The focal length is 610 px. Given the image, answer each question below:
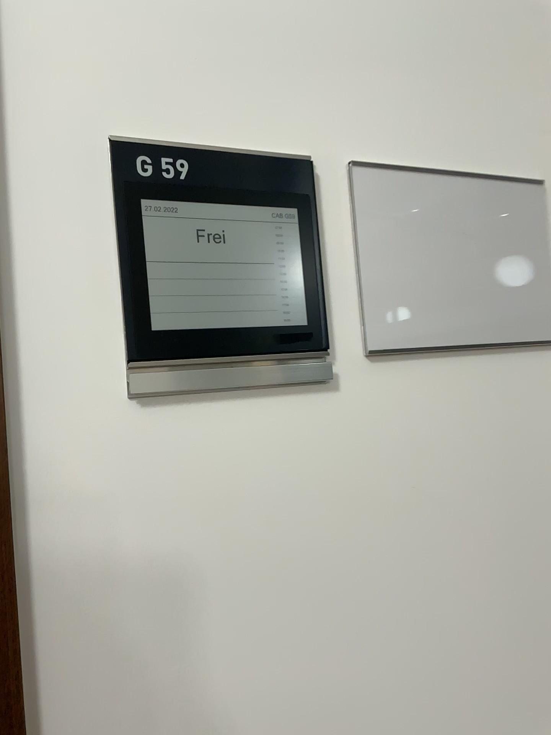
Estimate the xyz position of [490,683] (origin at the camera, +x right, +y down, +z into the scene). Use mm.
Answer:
(250, 374, 708)

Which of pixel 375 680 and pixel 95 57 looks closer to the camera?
pixel 95 57

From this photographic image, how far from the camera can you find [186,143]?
60 cm

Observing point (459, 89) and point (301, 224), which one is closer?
point (301, 224)

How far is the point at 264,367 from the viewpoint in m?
0.61

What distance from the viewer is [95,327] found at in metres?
0.55

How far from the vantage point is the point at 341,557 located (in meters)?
0.64

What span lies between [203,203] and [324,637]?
1.47 ft

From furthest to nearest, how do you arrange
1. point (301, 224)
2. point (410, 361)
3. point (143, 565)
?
point (410, 361) > point (301, 224) > point (143, 565)

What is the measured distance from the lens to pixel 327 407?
643 mm

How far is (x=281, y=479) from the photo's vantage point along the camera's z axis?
2.00 ft

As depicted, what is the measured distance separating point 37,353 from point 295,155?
0.33 metres

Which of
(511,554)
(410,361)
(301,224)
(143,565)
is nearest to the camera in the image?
(143,565)

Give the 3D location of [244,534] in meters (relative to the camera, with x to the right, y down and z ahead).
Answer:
(-0.03, 0.17, 0.59)

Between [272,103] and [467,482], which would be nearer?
[272,103]

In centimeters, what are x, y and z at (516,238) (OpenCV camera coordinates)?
(31, -16, 79)

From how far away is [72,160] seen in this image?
21.7 inches

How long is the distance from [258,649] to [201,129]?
1.67 feet

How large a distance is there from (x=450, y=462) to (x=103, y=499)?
393 millimetres

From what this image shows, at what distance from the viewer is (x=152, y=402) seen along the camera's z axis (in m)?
0.56

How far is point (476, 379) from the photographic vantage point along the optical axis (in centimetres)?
74

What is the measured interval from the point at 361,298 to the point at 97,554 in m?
0.37

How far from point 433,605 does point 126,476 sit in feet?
1.24
